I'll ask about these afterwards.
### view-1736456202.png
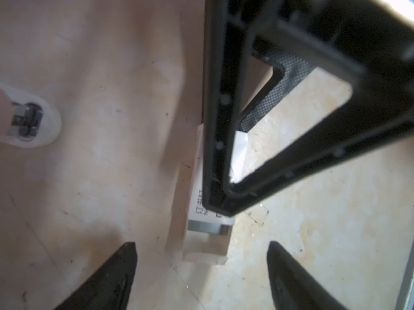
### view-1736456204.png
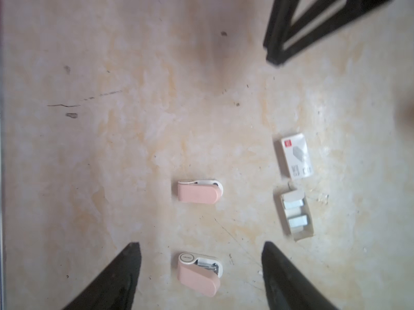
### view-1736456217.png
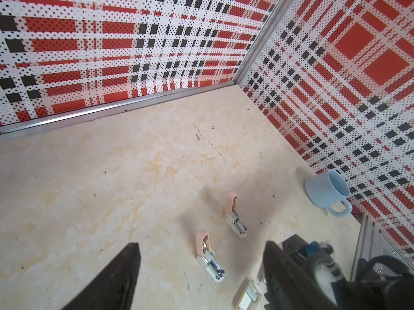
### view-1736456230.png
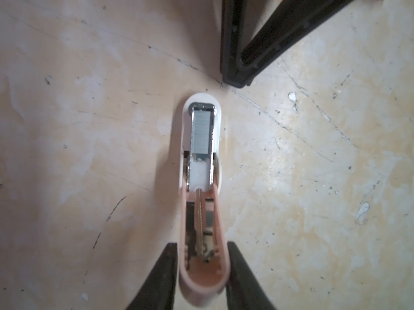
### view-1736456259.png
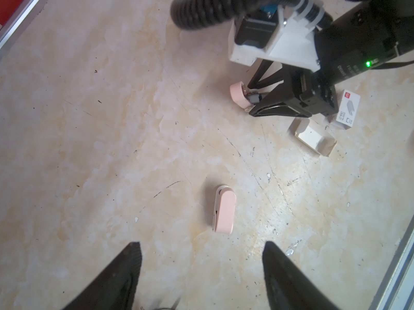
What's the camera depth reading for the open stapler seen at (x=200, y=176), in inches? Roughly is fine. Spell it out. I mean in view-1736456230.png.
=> four inches
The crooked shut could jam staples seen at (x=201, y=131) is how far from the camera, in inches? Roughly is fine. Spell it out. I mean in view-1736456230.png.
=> five inches
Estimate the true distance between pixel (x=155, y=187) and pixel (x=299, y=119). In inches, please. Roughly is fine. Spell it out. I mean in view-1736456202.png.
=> five inches
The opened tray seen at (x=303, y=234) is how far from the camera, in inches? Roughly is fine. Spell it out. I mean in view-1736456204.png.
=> ten inches
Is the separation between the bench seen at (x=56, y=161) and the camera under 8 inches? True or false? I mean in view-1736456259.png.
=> false
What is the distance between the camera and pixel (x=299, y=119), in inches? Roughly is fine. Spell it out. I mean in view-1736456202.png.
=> five inches
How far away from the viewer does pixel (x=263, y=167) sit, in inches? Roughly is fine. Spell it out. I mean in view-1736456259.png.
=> twelve inches
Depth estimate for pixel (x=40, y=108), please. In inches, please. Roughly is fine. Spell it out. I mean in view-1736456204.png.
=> twelve inches
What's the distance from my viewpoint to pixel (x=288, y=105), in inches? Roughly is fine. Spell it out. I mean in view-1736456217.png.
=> thirty inches
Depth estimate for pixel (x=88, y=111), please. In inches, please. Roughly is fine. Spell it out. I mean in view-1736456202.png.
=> four inches
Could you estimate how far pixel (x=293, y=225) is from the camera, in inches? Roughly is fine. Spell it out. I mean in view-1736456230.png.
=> six inches
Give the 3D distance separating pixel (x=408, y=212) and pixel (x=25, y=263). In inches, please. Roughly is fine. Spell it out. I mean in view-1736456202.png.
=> twelve inches
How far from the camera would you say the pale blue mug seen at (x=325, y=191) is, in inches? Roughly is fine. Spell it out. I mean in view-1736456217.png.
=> twenty-two inches
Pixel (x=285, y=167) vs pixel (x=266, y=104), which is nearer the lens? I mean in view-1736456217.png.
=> pixel (x=285, y=167)
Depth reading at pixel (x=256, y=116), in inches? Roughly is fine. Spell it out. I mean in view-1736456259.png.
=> eleven inches
